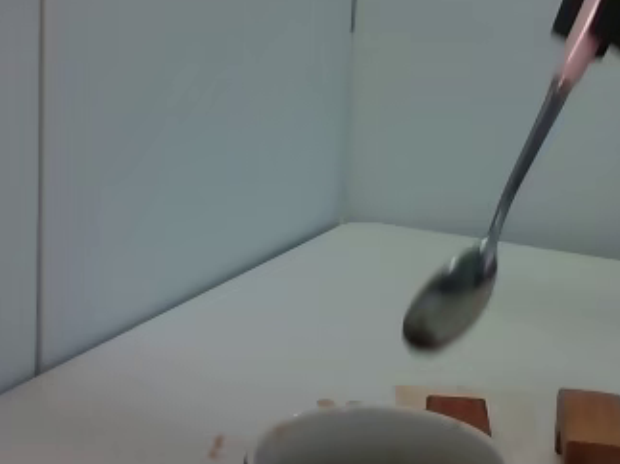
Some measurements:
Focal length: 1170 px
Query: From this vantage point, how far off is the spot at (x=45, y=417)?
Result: The depth is 59.1 centimeters.
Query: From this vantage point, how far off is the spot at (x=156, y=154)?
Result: The depth is 72.2 centimeters.
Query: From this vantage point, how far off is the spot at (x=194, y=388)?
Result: The depth is 63.3 centimeters.
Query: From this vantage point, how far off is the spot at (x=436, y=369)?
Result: The depth is 67.4 centimeters.
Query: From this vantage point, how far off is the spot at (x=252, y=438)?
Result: The depth is 57.5 centimeters.
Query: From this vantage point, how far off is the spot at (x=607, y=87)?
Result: The depth is 92.4 centimeters.
